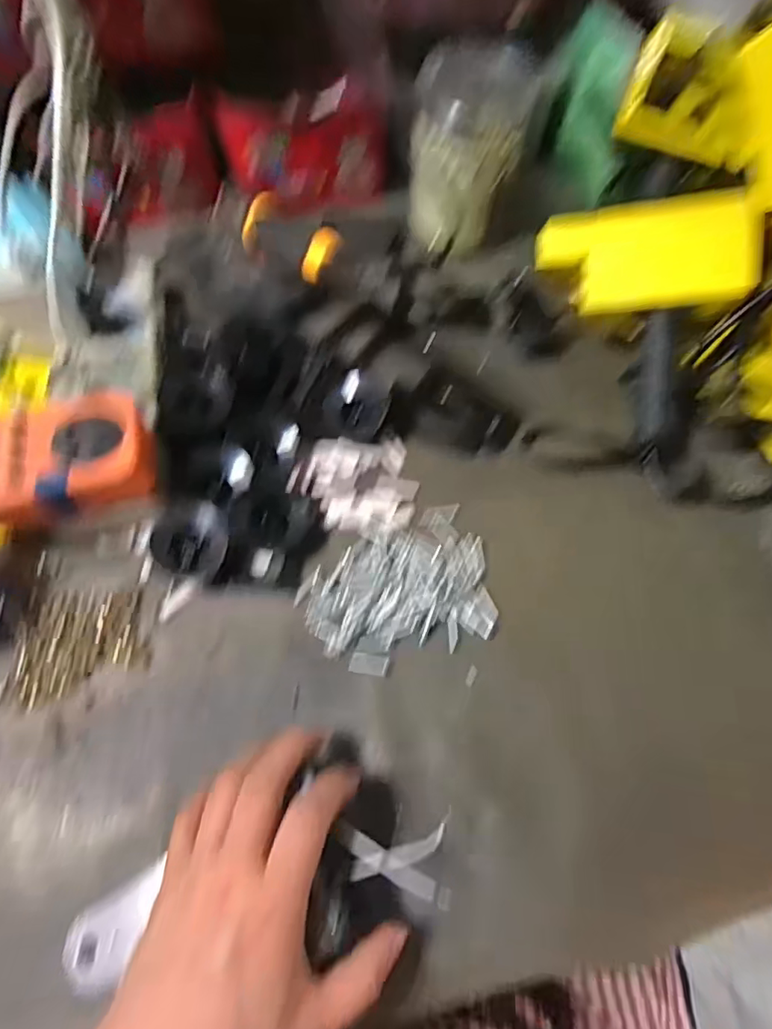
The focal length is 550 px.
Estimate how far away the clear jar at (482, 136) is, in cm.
43.5
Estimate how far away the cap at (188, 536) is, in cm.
34.8
